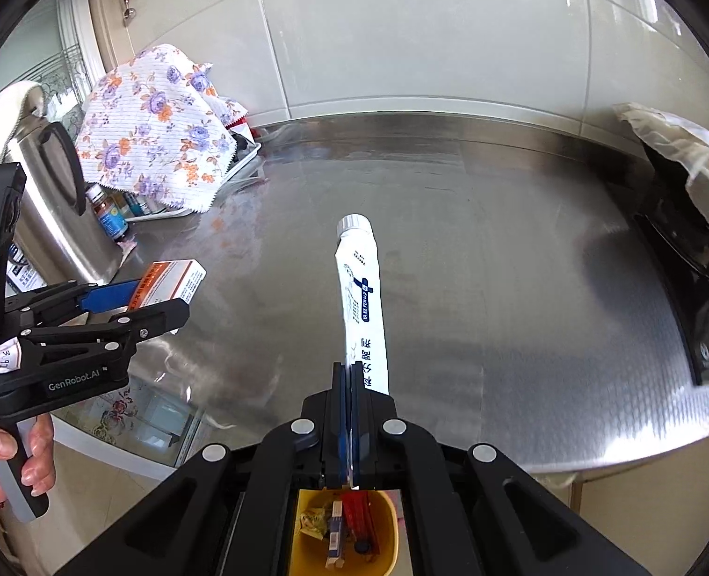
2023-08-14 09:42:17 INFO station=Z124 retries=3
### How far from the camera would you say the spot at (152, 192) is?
0.373 m.

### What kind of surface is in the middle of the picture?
It is a shiny metal countertop with a tiled wall behind it.

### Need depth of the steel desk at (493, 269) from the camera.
0.240 m.

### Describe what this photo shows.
A black gripper holds a white tube in front of a metal counter, while a second gripper on the left holds a small orange and white box.

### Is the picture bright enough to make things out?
Yes, it's well lit

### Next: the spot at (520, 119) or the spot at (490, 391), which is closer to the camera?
The spot at (490, 391).

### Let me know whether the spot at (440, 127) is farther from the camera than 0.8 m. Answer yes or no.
No.

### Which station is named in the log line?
Z124

